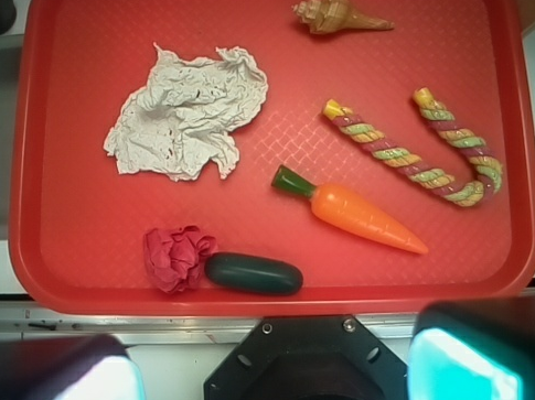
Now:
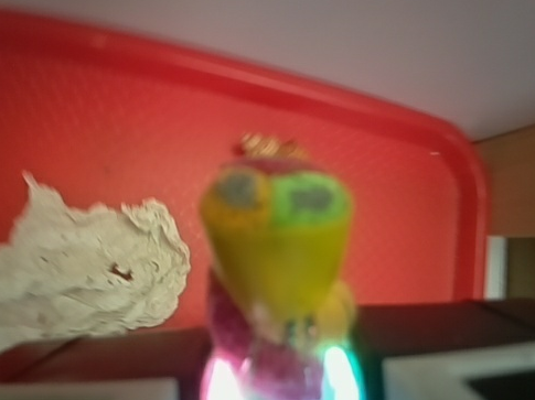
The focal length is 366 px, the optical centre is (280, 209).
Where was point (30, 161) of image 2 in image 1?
[151, 37]
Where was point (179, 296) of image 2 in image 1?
[261, 104]
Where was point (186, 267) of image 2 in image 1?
[265, 86]
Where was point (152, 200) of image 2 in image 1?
[236, 47]
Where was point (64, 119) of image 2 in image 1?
[170, 7]
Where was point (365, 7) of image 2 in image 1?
out of view
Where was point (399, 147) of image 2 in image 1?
out of view
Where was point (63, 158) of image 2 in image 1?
[173, 30]
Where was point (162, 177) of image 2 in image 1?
[238, 31]
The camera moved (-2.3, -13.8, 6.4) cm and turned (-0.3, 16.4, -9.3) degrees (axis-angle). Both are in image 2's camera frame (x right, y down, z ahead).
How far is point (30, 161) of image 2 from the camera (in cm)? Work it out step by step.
In image 1: (151, 37)
Lens distortion: too large to triangulate
Depth ≈ 18.9 cm
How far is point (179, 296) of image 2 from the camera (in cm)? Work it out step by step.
In image 1: (261, 104)
Lens distortion: small
Without the rotation = (261, 104) rotated by (0.3, -16.4, 9.3) degrees = (171, 86)
Parallax in y = 86 - 296 = -210 px
Pixels from centre = 86 - 209 = -123 px
Depth = (focal length * move down - pixels from centre * move ahead) / parallax = (366 * (-13.8) - (-123) * 6.4) / (-210) = (-5050.8 - (-787.2)) / (-210) = -4263.6 / (-210) = 20.3 cm
